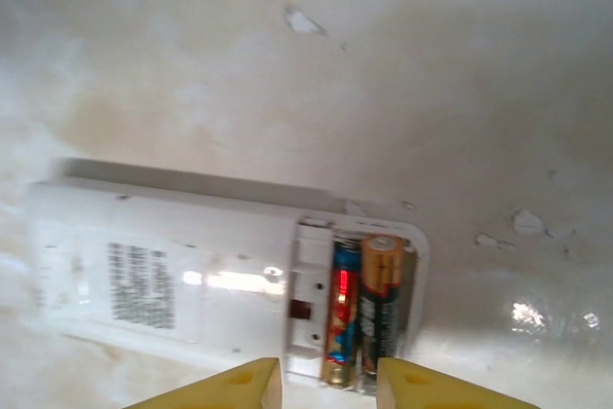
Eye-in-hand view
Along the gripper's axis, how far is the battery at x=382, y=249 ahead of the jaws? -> 0.021 meters.
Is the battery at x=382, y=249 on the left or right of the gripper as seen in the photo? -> Right.
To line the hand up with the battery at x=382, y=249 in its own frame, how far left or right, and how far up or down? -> 0.014 meters right / 0.022 meters up.
